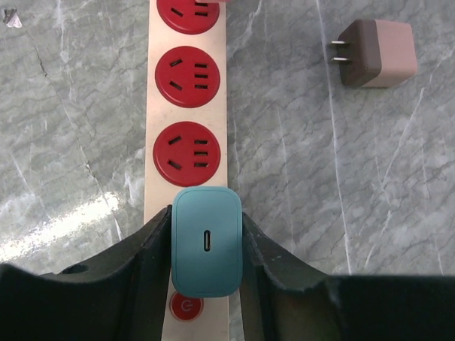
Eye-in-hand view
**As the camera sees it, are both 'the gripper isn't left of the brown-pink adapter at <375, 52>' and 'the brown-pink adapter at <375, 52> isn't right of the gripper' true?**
No.

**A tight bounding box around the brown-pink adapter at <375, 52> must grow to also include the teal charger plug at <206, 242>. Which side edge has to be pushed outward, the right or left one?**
Left.

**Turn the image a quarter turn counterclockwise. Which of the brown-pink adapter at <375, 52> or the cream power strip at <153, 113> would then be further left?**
The brown-pink adapter.

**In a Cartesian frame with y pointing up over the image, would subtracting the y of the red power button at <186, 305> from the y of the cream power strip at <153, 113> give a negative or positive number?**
Positive.

